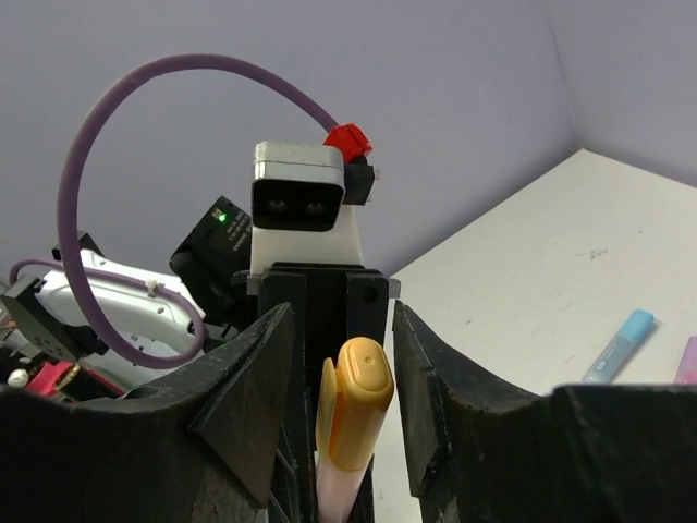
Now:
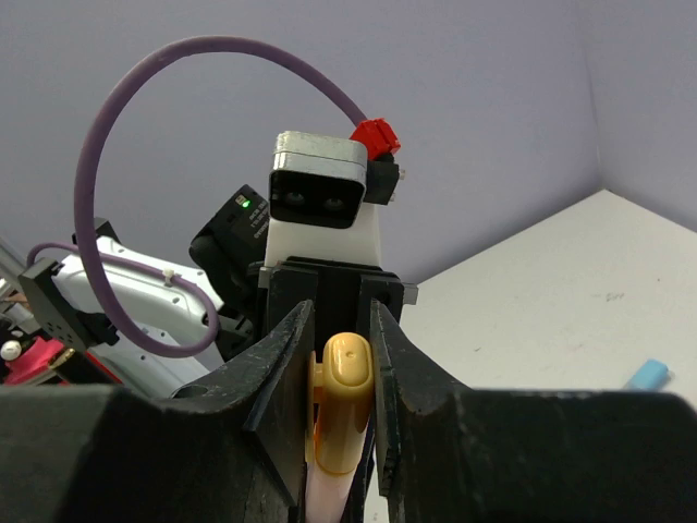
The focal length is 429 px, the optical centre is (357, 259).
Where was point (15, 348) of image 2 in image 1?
[22, 377]
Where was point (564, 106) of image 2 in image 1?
[532, 70]
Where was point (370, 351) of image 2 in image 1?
on the gripper
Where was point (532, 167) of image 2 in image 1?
[506, 135]
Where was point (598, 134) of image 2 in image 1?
[569, 95]
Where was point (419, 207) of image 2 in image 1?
[399, 188]
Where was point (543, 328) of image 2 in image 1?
[531, 293]
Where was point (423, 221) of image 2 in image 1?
[404, 202]
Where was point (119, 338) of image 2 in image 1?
[108, 348]
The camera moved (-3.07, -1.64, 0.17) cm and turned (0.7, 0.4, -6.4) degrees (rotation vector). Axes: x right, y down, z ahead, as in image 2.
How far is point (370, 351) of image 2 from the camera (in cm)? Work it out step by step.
In image 1: it moves with the camera, so can't triangulate
Depth ≈ 9.8 cm
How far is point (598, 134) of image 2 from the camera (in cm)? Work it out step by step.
In image 1: (569, 95)
Lens distortion: small
With the camera's turn undone = (569, 95) rotated by (-0.7, -0.4, 6.4) degrees = (581, 126)
Shift in x = 581 - 598 = -17 px
Pixels from centre = 581 - 357 = 224 px
Depth = (focal length * move right - pixels from centre * move ahead) / shift = (429 * (-3.07) - 224 * 0.17) / (-17) = (-1317.03 - 38.08) / (-17) = -1355.11 / (-17) = 79.7 cm
